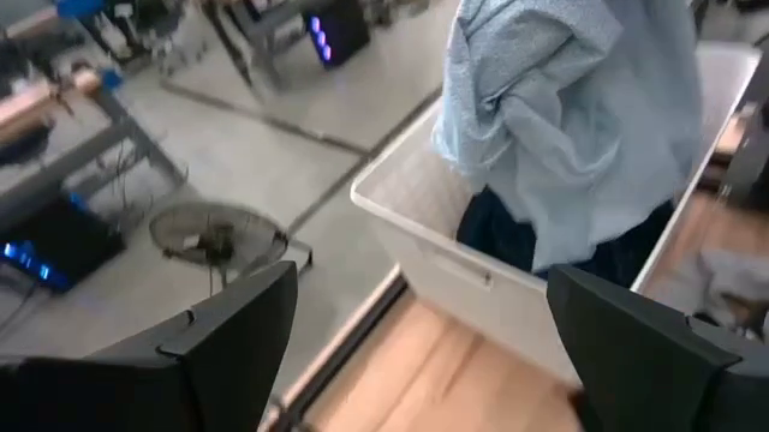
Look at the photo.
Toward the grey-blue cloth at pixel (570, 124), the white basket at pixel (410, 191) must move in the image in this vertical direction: up.
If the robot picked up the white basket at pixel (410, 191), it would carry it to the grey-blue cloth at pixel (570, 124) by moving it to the right in the frame.
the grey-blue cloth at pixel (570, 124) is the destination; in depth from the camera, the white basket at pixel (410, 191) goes closer
